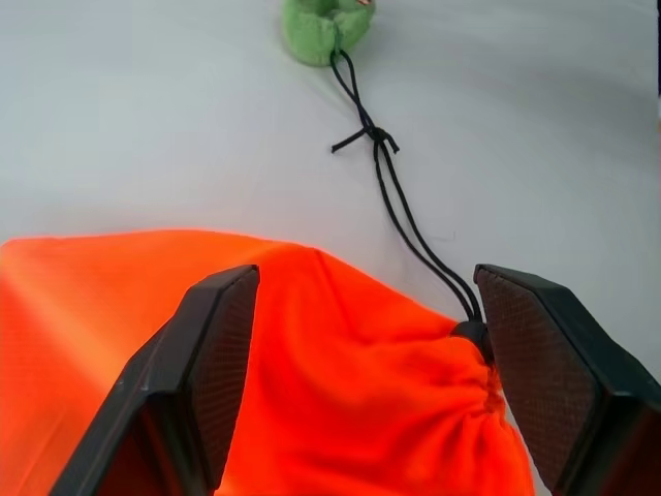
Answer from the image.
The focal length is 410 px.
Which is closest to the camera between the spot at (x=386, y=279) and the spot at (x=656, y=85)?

the spot at (x=386, y=279)

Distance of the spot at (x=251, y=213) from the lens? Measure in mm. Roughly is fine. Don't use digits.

one hundred eighty-seven millimetres

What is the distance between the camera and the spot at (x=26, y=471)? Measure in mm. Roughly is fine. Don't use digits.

one hundred twenty-five millimetres

